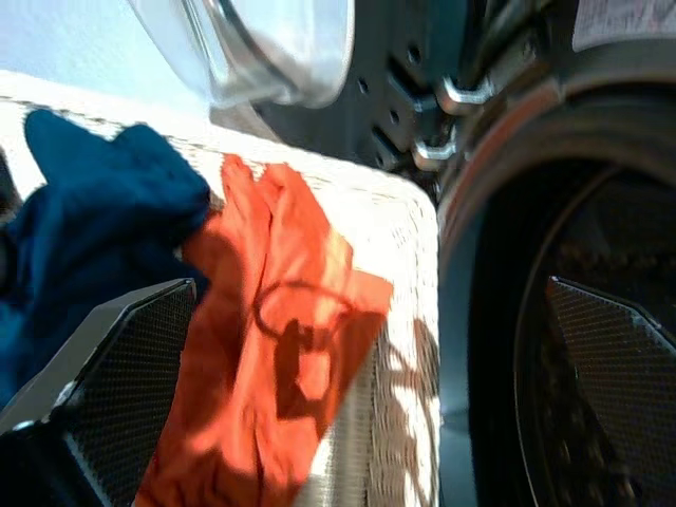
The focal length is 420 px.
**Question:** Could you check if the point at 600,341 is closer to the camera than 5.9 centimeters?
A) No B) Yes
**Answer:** A) No

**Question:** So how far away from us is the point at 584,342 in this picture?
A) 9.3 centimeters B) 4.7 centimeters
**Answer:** A) 9.3 centimeters

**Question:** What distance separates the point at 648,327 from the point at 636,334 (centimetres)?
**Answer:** 0.3 centimeters

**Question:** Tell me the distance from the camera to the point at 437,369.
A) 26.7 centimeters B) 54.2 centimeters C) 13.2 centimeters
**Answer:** A) 26.7 centimeters

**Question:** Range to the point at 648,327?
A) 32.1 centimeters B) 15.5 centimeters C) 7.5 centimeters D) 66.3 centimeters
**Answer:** C) 7.5 centimeters

